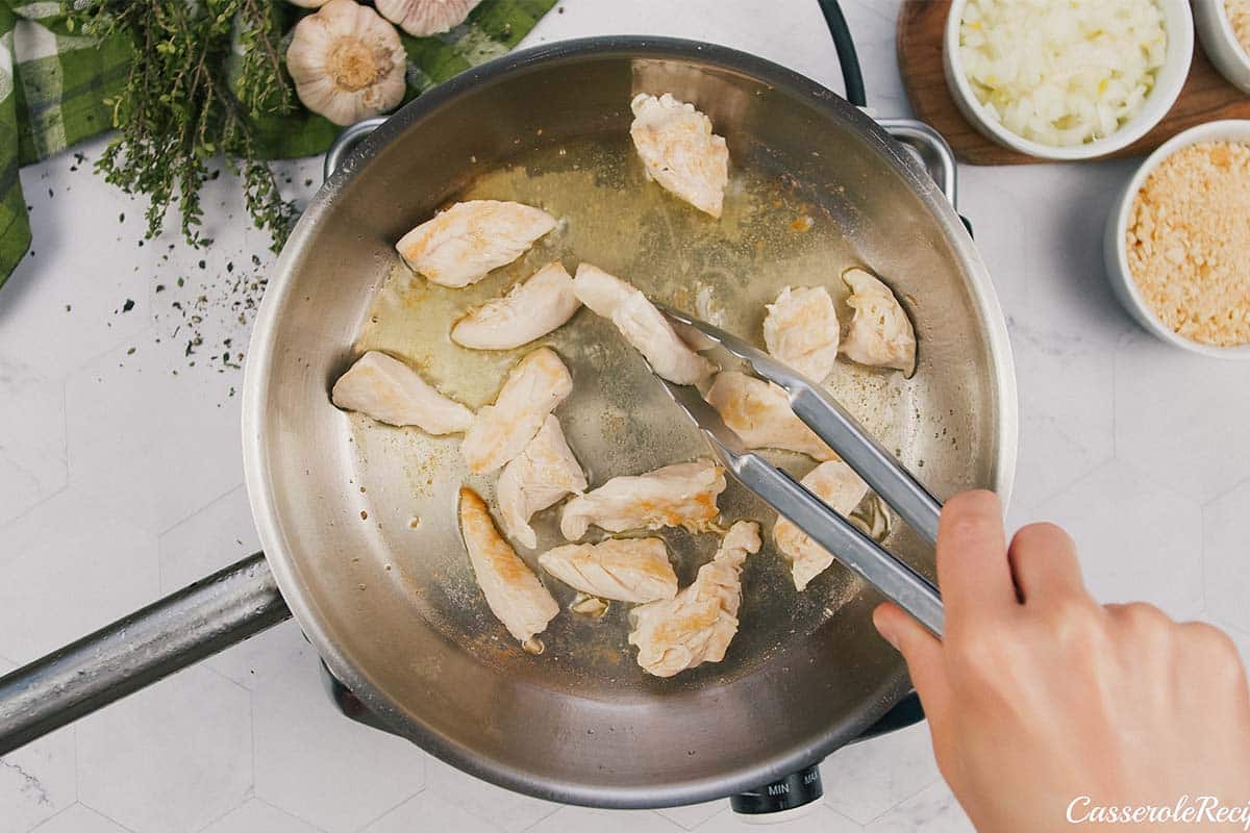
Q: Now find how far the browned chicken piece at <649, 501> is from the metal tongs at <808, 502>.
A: 10.2cm
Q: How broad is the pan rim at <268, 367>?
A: 30.1cm
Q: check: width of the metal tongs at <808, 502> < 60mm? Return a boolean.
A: true
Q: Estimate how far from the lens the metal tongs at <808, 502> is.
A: 41.9cm
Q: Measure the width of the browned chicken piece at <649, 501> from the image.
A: 2.4cm
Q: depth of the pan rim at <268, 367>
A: 46.9cm
